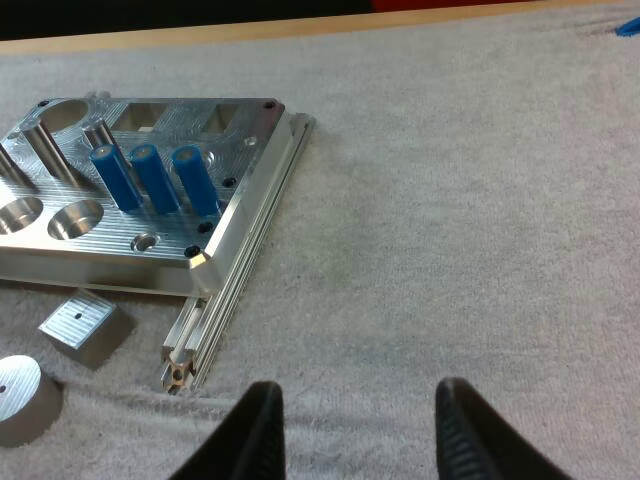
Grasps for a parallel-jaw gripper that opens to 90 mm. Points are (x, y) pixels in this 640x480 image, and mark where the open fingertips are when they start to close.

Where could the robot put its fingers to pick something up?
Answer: [[106, 202], [137, 168]]

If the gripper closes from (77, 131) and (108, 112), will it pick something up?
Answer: No

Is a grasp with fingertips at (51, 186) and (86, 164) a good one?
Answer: No

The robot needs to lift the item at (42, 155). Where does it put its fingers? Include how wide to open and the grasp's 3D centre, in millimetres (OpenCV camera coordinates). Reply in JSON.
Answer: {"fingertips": [[11, 177], [89, 137]], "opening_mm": 65, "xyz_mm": [-213, -72, 473]}

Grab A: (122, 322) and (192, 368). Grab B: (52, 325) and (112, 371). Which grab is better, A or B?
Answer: B

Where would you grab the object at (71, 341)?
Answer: [[41, 343], [143, 337]]

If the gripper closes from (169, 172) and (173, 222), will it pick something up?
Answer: No

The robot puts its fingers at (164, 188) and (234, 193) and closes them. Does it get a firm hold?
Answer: No

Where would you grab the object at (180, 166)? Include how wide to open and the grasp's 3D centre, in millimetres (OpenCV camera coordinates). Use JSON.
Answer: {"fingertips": [[186, 213], [212, 167]], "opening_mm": 46, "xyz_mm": [-86, -41, 410]}

